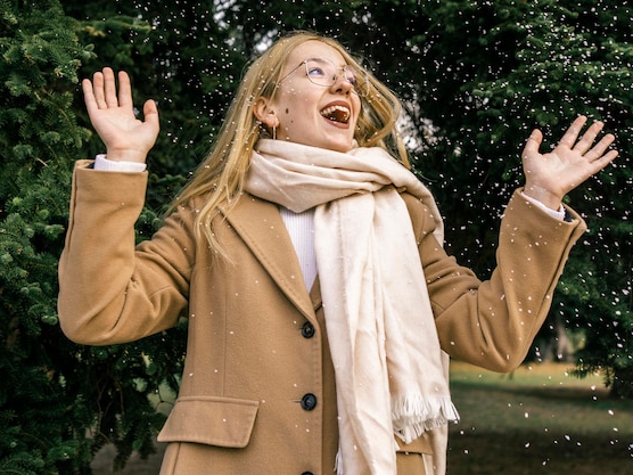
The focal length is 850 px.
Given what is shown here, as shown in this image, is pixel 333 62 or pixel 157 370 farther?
pixel 157 370

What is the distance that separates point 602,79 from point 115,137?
2.18 m

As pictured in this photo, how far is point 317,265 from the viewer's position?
2656mm

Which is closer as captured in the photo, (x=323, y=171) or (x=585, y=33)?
(x=323, y=171)

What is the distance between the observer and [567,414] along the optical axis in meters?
10.3

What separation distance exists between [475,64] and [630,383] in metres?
1.79

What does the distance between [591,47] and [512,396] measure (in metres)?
10.0

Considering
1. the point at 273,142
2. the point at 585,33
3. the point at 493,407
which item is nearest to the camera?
the point at 273,142

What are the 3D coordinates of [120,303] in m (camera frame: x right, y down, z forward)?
(-0.56, 0.19, 2.42)

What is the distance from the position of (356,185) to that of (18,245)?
1.29 metres

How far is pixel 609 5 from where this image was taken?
4.00m

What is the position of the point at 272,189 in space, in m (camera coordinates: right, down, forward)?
(-0.14, -0.16, 2.77)

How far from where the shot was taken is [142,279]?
255cm

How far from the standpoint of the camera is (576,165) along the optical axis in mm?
2483

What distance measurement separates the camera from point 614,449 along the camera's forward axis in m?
7.87

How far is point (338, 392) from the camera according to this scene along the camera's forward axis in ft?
8.13

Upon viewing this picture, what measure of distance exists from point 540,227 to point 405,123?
220 cm

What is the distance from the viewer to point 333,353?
250 centimetres

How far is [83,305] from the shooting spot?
7.70 feet

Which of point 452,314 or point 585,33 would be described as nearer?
point 452,314

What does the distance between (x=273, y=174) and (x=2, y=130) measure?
5.20 ft

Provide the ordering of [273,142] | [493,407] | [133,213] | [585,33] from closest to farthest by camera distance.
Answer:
[133,213]
[273,142]
[585,33]
[493,407]

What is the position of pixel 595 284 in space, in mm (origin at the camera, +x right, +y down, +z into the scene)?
(1313, 219, 3984)
